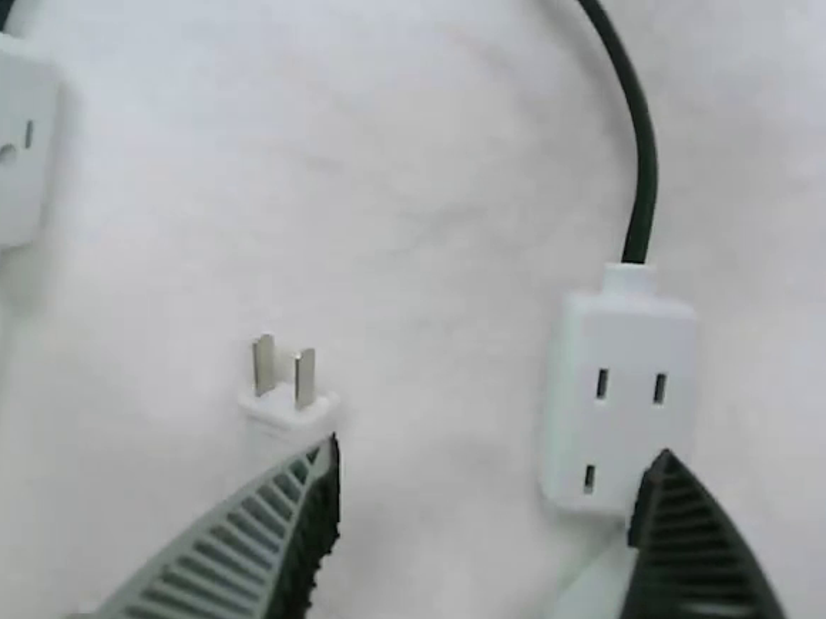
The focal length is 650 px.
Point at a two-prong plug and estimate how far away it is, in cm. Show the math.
Position in the image: (291, 417)
Endpoints: (247, 391), (336, 411)
Span in the image = sqrt((336 - 247)**2 + (411 - 391)**2) = 91 px
Physical span ~ 2.1 cm
Distance = focal length * physical span / span in the image = 650 * 2.1 / 91 = 15.0 cm
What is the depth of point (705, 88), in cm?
12.5
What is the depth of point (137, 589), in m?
0.090
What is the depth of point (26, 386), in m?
0.157
